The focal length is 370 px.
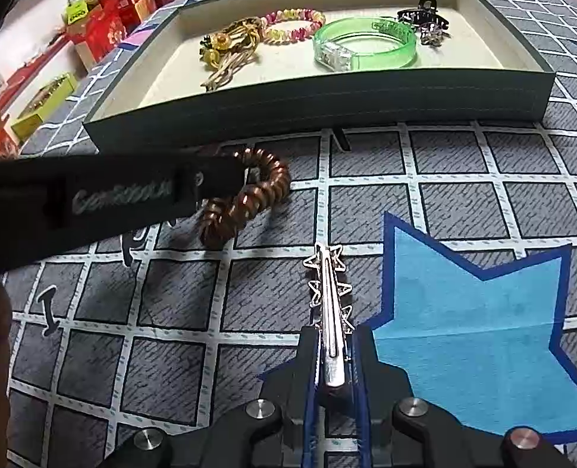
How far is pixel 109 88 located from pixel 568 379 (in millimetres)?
316

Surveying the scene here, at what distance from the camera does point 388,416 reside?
73mm

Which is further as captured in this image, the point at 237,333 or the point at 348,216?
the point at 348,216

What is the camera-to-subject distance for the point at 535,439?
5.4cm

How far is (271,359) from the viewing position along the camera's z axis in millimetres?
132

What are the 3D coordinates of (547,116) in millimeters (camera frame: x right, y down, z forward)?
(160, -77, 179)

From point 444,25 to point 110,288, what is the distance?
0.299 m

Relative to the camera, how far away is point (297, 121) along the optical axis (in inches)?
7.84

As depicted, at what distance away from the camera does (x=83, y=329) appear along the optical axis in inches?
6.17

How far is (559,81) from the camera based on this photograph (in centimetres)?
19.9

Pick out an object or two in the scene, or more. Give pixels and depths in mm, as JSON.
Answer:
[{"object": "tray", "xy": [317, 107], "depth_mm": 190}, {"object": "silver star hair clip", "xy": [328, 292], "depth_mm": 137}]

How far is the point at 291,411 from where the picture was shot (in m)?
0.078

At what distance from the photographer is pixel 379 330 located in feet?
0.424

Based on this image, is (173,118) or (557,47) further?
(557,47)

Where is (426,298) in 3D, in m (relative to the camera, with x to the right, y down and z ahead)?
(0.053, 0.025, 0.132)

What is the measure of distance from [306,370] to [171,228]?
116 mm

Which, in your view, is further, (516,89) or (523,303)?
(516,89)

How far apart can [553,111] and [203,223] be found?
21.9 centimetres
